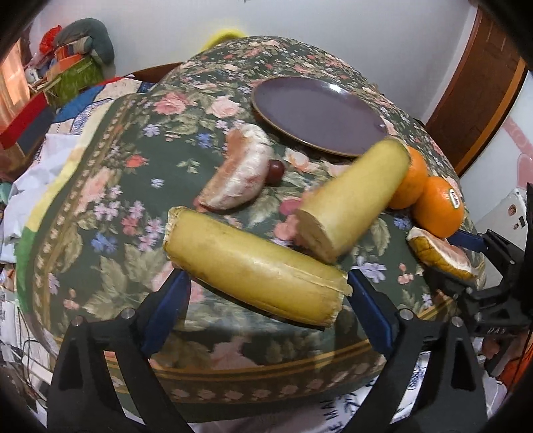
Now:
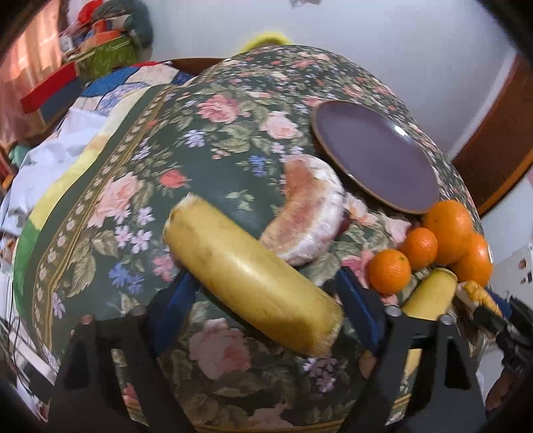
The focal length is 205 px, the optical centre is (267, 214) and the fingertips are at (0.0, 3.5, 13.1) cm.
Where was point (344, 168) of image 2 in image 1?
[281, 129]
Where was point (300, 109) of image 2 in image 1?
[243, 90]
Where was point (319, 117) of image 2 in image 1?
[259, 93]
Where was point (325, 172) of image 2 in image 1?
[253, 131]
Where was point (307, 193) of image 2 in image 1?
[238, 149]
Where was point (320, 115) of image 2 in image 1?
[260, 91]
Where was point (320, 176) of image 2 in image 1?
[248, 135]
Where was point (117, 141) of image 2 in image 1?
[92, 149]
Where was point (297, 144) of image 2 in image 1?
[239, 118]
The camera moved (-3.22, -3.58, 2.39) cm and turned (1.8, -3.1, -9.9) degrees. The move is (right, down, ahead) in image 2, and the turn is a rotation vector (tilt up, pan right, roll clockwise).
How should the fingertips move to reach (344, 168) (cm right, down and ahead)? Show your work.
Match in image 1: (281, 129)
Lens distortion: too large to triangulate
Depth: about 17.7 cm
Right of the camera: about 7.2 cm
Down from the camera: about -4.3 cm
From the fingertips = (right, down, depth) - fingertips = (7.2, -4.3, 17.7) - (0.0, 3.5, 13.1) = (7.2, -7.8, 4.6) cm
If I closed now, would that point be between the fingertips? no
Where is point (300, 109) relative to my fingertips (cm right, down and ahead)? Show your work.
Match in image 1: (243, 90)
Lens distortion: too large to triangulate
Depth: about 23.7 cm
Right of the camera: about 4.4 cm
Down from the camera: about -13.5 cm
From the fingertips = (right, down, depth) - fingertips = (4.4, -13.5, 23.7) - (0.0, 3.5, 13.1) = (4.4, -17.0, 10.6) cm
If I closed now, would that point be between the fingertips? no
